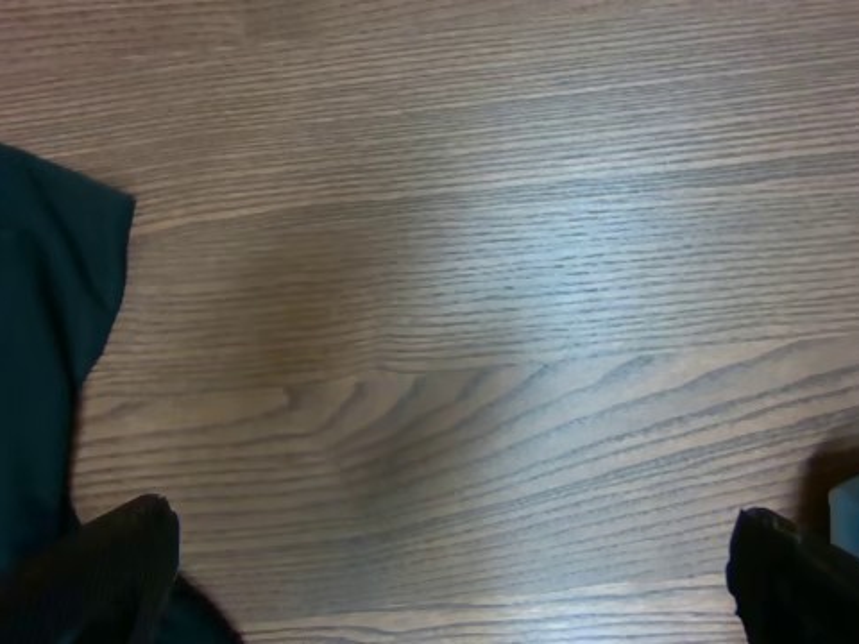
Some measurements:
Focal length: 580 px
Question: How far past the fingertips, in the pointing direction, is the black garment at (x=2, y=226)?
A. 16.1 inches
B. 7.8 inches
C. 67.9 inches
D. 33.1 inches
Answer: B

Question: Is the black garment at (x=2, y=226) on the gripper's right or left side?
A. left
B. right
Answer: A

